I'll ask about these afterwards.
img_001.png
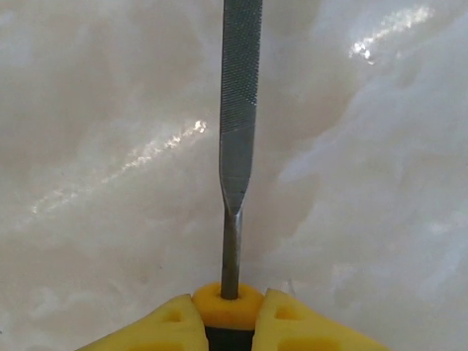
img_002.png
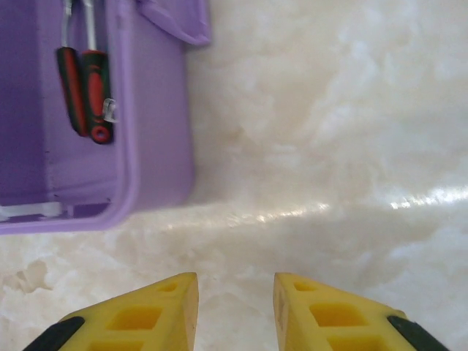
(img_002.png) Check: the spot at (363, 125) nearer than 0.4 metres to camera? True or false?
True.
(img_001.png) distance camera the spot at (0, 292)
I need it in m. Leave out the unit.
0.120
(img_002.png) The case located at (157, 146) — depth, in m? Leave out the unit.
0.148
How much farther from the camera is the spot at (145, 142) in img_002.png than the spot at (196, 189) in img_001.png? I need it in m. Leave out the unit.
0.036
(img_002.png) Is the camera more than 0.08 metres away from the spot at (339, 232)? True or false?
True.
